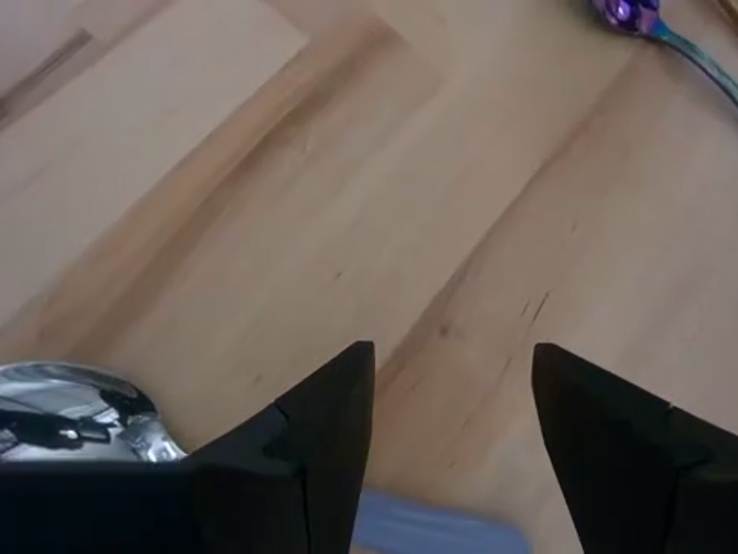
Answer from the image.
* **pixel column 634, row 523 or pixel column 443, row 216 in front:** Pixel column 634, row 523.
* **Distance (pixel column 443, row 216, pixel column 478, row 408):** 67 mm.
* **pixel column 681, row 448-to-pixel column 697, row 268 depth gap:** 126 mm.
